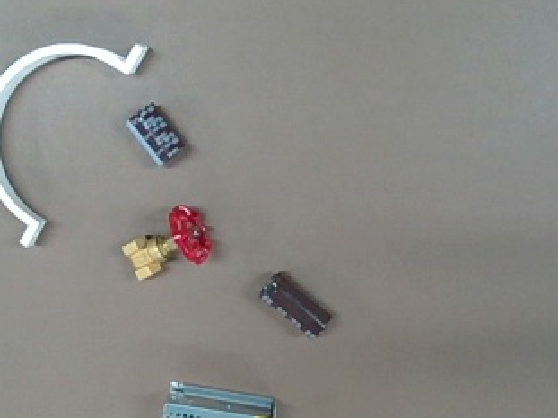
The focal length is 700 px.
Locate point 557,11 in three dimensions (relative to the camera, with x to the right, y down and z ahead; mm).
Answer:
(228, -161, 609)

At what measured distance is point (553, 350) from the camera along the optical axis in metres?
0.637

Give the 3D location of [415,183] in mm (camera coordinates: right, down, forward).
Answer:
(118, -20, 620)

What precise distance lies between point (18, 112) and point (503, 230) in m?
0.437

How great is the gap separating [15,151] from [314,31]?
280 millimetres

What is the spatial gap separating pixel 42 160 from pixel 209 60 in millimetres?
171

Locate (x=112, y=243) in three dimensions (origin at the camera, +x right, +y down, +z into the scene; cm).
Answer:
(-15.1, 3.1, 62.0)

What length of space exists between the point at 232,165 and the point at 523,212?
257 mm

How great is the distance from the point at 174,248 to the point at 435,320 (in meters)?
0.243

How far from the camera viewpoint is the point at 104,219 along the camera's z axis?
61.7 centimetres

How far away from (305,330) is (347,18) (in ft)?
0.873

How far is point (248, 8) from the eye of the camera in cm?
60.3

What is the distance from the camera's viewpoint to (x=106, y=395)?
0.633m

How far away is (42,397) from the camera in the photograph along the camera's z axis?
63.2 centimetres

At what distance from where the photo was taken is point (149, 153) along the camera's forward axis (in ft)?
1.938

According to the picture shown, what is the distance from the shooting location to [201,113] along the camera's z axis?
0.610 meters

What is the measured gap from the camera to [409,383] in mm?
637

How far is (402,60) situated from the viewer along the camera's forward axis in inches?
24.01
